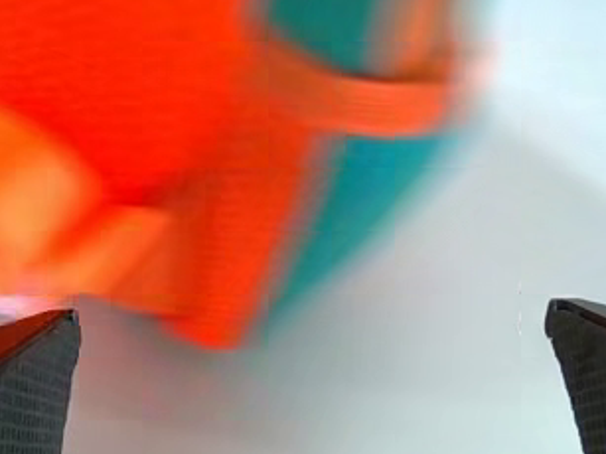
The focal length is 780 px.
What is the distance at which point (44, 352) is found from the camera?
86mm

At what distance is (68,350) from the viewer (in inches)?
3.80

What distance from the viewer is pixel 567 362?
0.102 meters

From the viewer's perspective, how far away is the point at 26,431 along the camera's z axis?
0.259ft

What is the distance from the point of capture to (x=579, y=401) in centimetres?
9.9
